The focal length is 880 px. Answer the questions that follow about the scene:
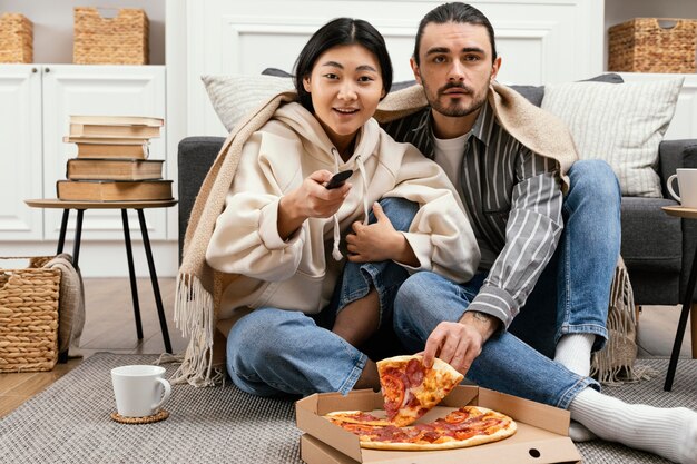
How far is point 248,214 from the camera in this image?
1.51m

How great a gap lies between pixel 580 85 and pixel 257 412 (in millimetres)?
1451

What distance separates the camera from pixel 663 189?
242cm

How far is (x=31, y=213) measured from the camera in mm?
3789

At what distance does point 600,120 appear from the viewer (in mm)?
2449

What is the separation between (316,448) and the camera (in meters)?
1.24

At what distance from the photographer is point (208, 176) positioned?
1700 millimetres

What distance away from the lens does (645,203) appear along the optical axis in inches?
87.4

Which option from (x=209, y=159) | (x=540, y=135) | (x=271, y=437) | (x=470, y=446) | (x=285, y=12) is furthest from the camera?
(x=285, y=12)

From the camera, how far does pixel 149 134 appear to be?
227 cm

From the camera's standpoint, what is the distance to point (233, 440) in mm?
1426

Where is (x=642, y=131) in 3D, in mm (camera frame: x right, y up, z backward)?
(819, 279, -2457)

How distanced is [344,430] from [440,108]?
30.3 inches

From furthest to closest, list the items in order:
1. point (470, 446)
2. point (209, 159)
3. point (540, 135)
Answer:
point (209, 159), point (540, 135), point (470, 446)

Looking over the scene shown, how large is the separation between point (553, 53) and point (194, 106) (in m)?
1.54

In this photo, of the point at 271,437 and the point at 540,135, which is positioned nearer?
the point at 271,437

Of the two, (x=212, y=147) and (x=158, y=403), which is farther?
(x=212, y=147)

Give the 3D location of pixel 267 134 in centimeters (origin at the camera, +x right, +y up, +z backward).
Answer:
(-15, 19, -168)

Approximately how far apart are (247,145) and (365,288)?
0.36 m

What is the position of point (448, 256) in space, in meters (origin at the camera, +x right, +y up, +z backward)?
(0.18, -0.05, -1.62)

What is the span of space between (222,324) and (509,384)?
0.61 meters

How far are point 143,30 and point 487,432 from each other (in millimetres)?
3050

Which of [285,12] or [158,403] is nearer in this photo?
[158,403]
